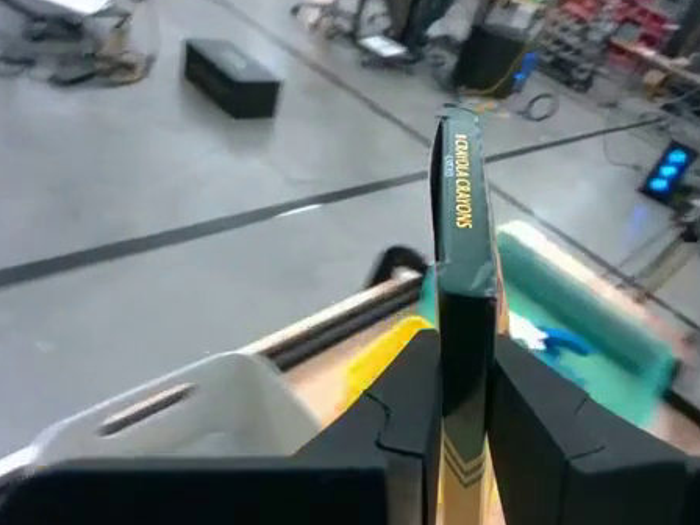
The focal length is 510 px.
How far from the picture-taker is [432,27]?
12.874ft

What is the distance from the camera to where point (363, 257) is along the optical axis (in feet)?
6.698

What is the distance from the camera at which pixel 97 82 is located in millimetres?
2538

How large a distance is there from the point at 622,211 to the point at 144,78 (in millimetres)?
2910

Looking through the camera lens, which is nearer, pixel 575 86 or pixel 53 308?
pixel 53 308

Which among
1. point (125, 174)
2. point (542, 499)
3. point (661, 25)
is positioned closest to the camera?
point (542, 499)

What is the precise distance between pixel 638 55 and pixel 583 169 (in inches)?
56.54

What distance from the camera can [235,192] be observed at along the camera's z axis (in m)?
2.152

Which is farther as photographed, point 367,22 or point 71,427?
point 367,22

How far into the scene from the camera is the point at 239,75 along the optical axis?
2.560 m

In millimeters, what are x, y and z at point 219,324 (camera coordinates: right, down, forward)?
(-387, 187, 1589)

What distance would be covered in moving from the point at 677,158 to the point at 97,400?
3.556 m

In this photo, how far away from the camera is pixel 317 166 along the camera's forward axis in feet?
8.231

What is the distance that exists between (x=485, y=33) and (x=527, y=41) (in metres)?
0.326

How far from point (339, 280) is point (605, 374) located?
1.377 meters

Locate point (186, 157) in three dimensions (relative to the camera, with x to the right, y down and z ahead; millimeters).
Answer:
(-686, -451, 2261)

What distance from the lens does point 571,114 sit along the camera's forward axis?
14.189ft

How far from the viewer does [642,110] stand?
421.8cm

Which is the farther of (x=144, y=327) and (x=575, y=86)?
(x=575, y=86)

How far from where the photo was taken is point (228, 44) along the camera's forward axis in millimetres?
2829

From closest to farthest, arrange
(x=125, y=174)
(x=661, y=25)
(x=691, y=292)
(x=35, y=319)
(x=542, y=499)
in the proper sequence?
(x=542, y=499)
(x=35, y=319)
(x=125, y=174)
(x=691, y=292)
(x=661, y=25)

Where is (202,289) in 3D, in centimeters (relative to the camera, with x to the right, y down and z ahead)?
(-46.2, 8.7, 168.2)

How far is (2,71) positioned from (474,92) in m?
2.965
